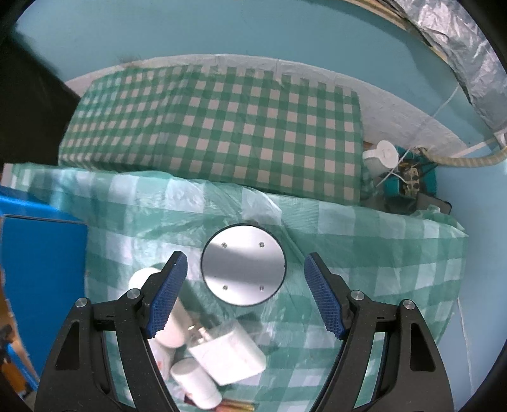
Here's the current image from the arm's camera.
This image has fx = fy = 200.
Would the round silver disc at (243,260) go between two walls 30 mm apart? Answer in JSON.
=> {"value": false}
Quick one: depth of the round silver disc at (243,260) in mm? Answer in JSON.
=> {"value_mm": 129}
